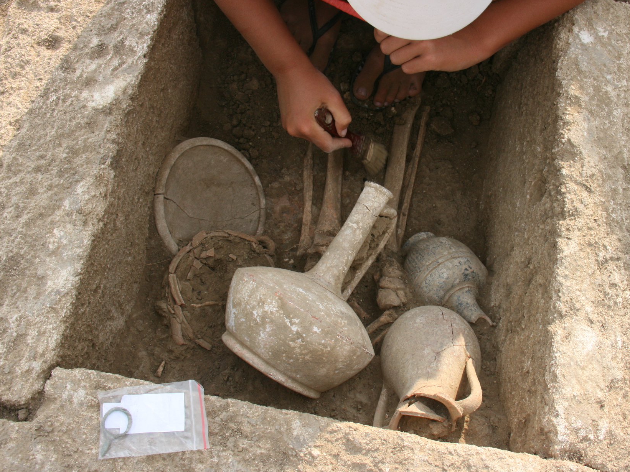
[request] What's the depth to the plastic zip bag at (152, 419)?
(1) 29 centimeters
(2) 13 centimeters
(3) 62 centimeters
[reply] (3) 62 centimeters
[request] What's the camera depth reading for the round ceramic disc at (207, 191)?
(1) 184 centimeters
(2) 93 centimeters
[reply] (2) 93 centimeters
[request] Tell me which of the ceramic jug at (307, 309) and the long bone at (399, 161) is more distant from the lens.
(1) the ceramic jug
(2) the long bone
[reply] (2) the long bone
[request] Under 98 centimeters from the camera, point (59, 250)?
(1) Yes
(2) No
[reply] (1) Yes
